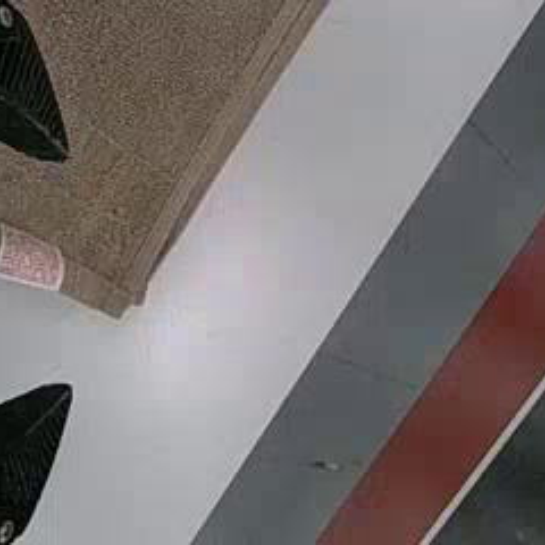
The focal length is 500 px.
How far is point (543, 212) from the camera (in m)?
1.807
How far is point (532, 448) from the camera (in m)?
2.769
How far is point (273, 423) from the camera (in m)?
1.598
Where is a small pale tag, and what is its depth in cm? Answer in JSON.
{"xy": [30, 262], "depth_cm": 19.6}
